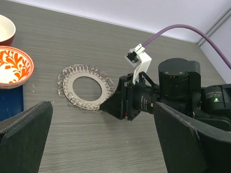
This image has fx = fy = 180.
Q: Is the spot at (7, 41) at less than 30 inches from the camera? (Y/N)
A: Y
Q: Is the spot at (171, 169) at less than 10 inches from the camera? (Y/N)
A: Y
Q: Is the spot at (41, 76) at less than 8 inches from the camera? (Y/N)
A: N
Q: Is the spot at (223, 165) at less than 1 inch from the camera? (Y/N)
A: N
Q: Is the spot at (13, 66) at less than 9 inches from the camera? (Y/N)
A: N
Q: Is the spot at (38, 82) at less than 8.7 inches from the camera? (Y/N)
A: N
